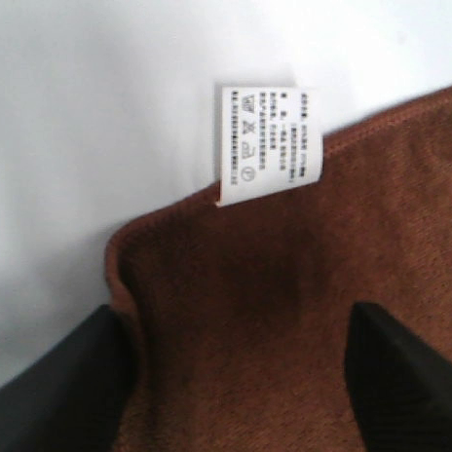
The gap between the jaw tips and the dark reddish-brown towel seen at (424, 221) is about 74mm.
